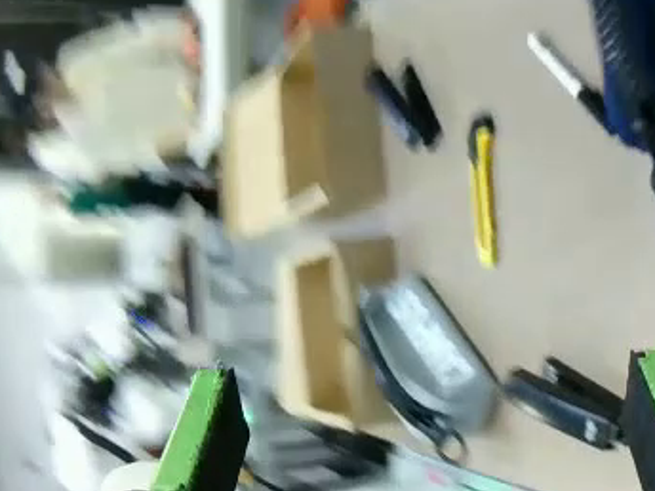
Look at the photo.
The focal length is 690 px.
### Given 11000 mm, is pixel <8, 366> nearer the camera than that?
yes

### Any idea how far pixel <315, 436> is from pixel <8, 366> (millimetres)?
about 3774 mm

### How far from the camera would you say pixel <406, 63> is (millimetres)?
about 812 mm

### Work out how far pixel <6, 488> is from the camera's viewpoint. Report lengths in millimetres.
about 5433 mm

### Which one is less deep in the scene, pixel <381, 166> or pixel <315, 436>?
pixel <381, 166>

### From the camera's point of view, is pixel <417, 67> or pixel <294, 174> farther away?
pixel <294, 174>

